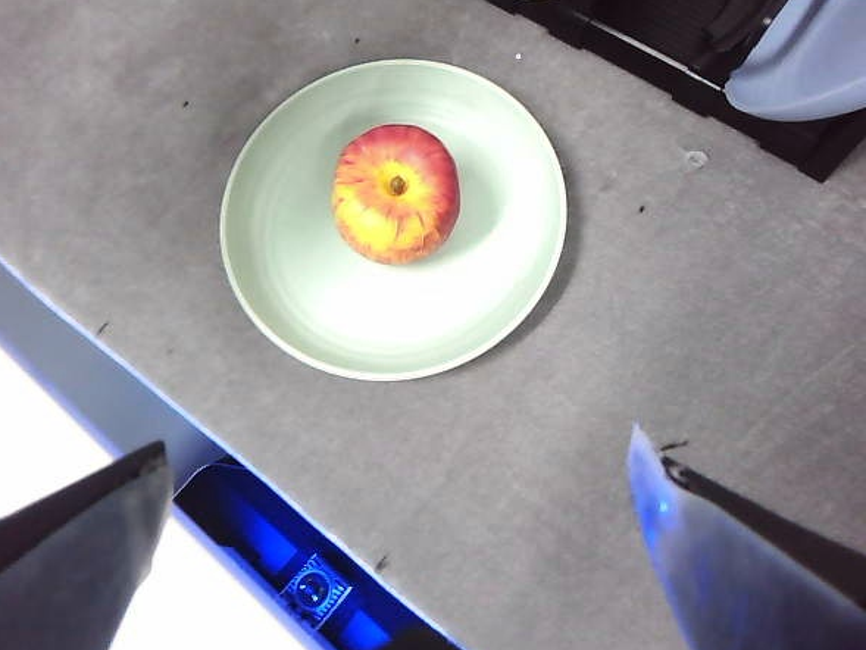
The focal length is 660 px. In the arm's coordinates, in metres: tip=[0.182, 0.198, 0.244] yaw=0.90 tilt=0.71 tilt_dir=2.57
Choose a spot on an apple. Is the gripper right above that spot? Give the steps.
Apple: at (397, 191)
Spot straight below the gripper: (441, 525)
Gap right in the image: about -0.019 m
Gap up in the image: about 0.164 m
Image right, in the arm's axes = (cos(yaw), sin(yaw)) = (cos(0.90), sin(0.90)) = (0.622, 0.783)
Image up, in the arm's axes = (-sin(yaw), cos(yaw)) = (-0.783, 0.622)
Move = gap right * image right + gap up * image up = -0.019 * (0.622, 0.783) + 0.164 * (-0.783, 0.622) = (-0.140, 0.087) m
Goal = tip + move = (0.182, 0.198) + (-0.140, 0.087) = (0.042, 0.285) m
Distance to move = sqrt((-0.140)^2 + 0.087^2) = 0.165 m
Lined up (within 0.02 m)? 0.165 >= 0.02, so no
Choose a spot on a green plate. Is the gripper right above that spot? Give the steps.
Green plate: at (355, 316)
Spot straight below the gripper: (441, 525)
Gap right in the image: about -0.048 m
Gap up in the image: about 0.117 m
Image right, in the arm's axes = (cos(yaw), sin(yaw)) = (cos(0.90), sin(0.90)) = (0.622, 0.783)
Image up, in the arm's axes = (-sin(yaw), cos(yaw)) = (-0.783, 0.622)
Move = gap right * image right + gap up * image up = -0.048 * (0.622, 0.783) + 0.117 * (-0.783, 0.622) = (-0.121, 0.035) m
Goal = tip + move = (0.182, 0.198) + (-0.121, 0.035) = (0.061, 0.233) m
Distance to move = sqrt((-0.121)^2 + 0.035^2) = 0.126 m
Lined up (within 0.02 m)? 0.126 >= 0.02, so no
